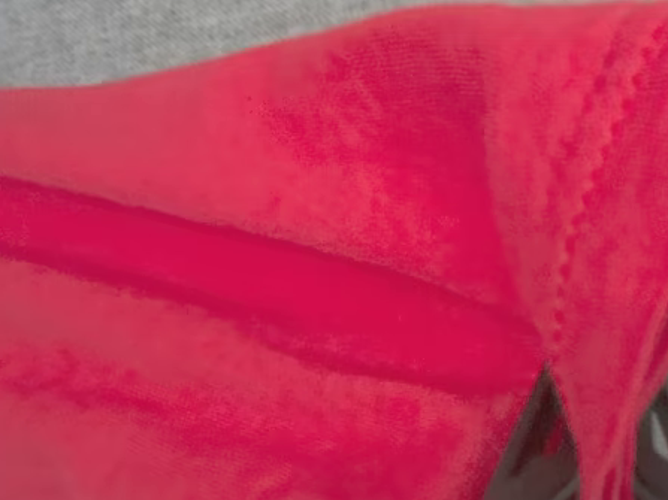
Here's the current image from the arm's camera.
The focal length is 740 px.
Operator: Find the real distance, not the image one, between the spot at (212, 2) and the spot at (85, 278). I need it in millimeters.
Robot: ~56 millimeters
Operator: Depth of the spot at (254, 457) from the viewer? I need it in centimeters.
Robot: ~13.3 centimeters
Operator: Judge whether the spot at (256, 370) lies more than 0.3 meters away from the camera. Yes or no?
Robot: No
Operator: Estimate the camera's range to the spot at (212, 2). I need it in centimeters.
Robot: ~15.5 centimeters
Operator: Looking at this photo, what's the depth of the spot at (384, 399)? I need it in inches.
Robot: ~4.8 inches
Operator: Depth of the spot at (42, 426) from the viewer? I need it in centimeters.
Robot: ~15.3 centimeters
